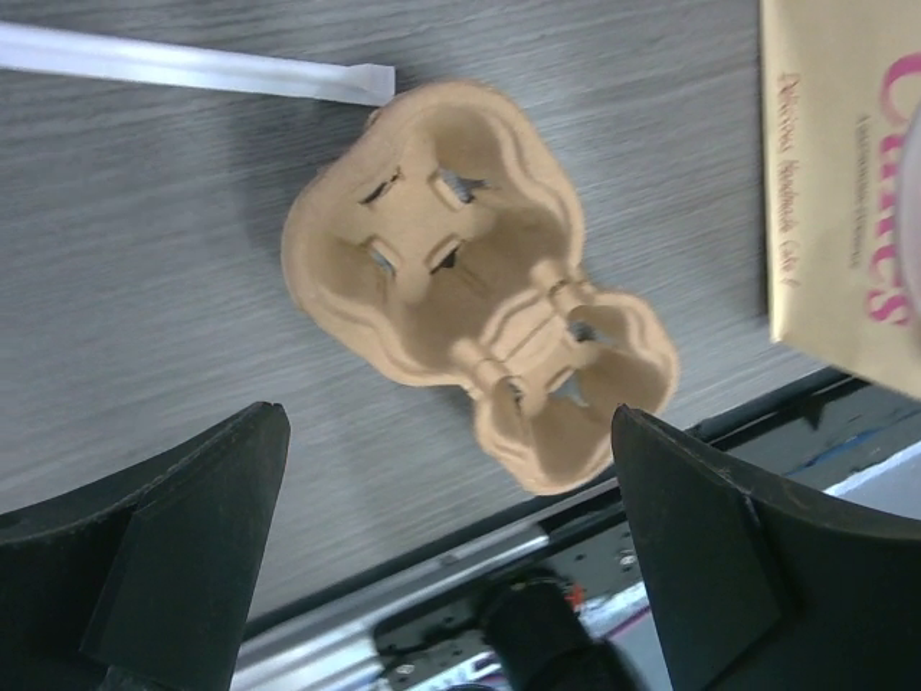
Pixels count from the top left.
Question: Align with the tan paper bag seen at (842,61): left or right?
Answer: right

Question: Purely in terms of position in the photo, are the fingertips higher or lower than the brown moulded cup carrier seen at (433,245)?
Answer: lower

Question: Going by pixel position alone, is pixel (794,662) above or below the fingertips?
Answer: below

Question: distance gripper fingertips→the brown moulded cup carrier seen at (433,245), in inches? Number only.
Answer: 4.8

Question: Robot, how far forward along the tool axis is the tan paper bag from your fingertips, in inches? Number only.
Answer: 6.7

